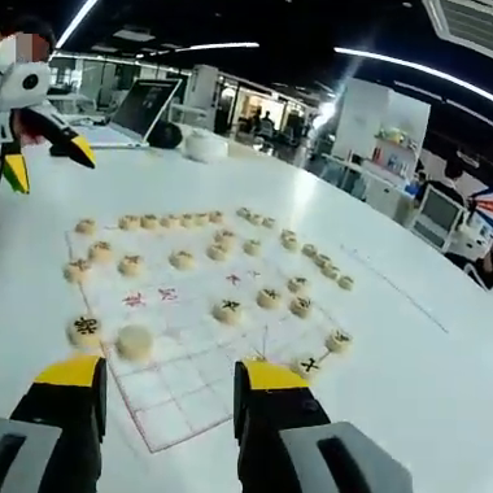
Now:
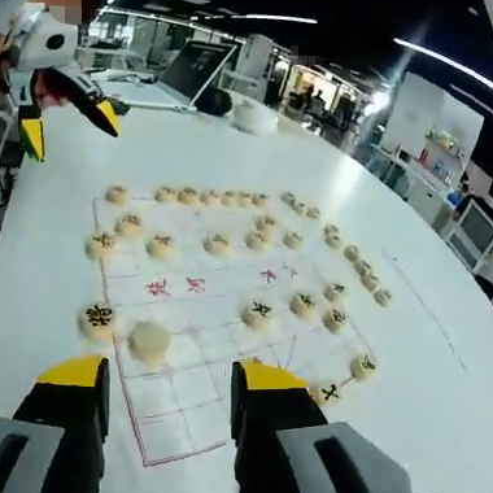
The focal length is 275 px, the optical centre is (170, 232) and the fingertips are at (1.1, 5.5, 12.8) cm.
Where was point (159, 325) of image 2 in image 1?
[141, 329]
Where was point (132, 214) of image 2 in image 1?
[102, 241]
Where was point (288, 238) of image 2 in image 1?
[247, 245]
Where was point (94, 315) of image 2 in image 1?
[81, 326]
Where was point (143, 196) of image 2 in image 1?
[109, 226]
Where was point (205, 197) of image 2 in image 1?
[165, 221]
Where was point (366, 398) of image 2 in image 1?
[346, 367]
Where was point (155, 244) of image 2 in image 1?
[125, 264]
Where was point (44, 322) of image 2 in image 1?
[36, 338]
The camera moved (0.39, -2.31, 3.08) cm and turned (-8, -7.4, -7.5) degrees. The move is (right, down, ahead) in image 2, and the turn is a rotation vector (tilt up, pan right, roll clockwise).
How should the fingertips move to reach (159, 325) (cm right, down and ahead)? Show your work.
In image 1: (141, 329)
Lens distortion: small
Corrected for the turn = (141, 329) rotated by (8, 7.4, 7.5) degrees = (168, 285)
Shift in y = 285 - 325 = -40 px
Pixels from centre = 285 - 232 = 53 px
Depth = (focal length * move down - pixels from centre * move ahead) / shift = (275 * (-2.31) - 53 * 3.08) / (-40) = (-635.25 - 163.24) / (-40) = -798.49 / (-40) = 20.0 cm
Right of the camera ~ -0.9 cm
Down from the camera ~ 7.0 cm
Offset = (right, down, depth) - fingertips = (-0.9, 7.0, 20.0) - (1.1, 5.5, 12.8) = (-2.0, 1.5, 7.2) cm
Between the fingers? no
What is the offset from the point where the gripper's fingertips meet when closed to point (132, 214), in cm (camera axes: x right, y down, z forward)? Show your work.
In image 1: (102, 241)
Lens distortion: small
Corrected for the turn = (102, 241) rotated by (8, 7.4, 7.5) degrees = (140, 196)
Shift in y = 196 - 214 = -18 px
Pixels from centre = 196 - 232 = -36 px
Depth = (focal length * move down - pixels from centre * move ahead) / shift = (275 * (-2.31) - (-36) * 3.08) / (-18) = (-635.25 - (-110.88)) / (-18) = -524.37 / (-18) = 29.1 cm
Right of the camera = (x - centre x) * depth / focal length = (132 - 170) * 29.1 / 275 = -4.0 cm
Down from the camera = (y - centre y) * depth / focal length = (214 - 232) * 29.1 / 275 = -1.9 cm
Offset = (right, down, depth) - fingertips = (-4.0, -1.9, 29.1) - (1.1, 5.5, 12.8) = (-5.1, -7.4, 16.3) cm
Between the fingers? no
